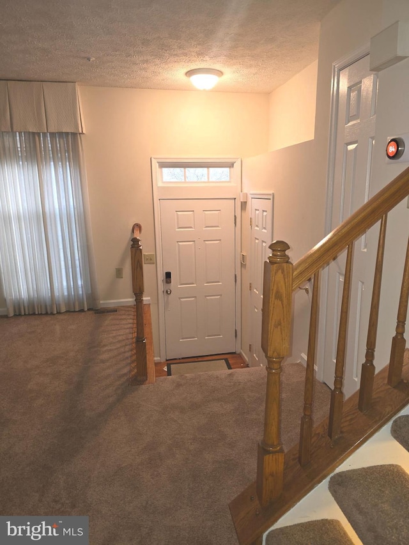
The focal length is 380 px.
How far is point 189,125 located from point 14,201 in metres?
2.04

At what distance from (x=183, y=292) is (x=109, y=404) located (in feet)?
7.61

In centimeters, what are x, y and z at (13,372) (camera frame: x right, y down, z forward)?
(-143, 75, 286)

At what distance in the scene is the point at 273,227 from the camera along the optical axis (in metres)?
3.71

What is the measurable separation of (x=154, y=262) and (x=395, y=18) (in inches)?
128

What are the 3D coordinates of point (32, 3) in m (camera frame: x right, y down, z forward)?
(-0.99, -1.55, 2.21)

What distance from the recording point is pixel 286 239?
3414mm

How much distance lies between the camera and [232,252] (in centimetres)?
472

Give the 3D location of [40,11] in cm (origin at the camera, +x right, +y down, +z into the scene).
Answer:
(-99, -157, 231)

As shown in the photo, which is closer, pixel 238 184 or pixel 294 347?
pixel 294 347

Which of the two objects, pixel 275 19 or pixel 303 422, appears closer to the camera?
pixel 303 422

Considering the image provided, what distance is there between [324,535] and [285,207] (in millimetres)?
2560

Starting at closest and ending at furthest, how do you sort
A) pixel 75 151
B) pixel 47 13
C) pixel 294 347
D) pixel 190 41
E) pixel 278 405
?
pixel 278 405, pixel 47 13, pixel 190 41, pixel 294 347, pixel 75 151

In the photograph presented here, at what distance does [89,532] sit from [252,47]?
10.5ft

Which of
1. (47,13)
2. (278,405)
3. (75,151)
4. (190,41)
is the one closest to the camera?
(278,405)

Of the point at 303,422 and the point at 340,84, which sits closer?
the point at 303,422

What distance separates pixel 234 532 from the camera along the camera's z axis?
1.57 meters

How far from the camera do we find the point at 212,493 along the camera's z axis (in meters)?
1.76

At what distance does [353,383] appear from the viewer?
239 centimetres

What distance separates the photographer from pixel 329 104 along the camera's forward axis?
8.46 feet

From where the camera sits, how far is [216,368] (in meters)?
4.61

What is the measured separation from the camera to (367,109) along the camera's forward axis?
85.9 inches

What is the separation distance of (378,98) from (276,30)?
43.8 inches
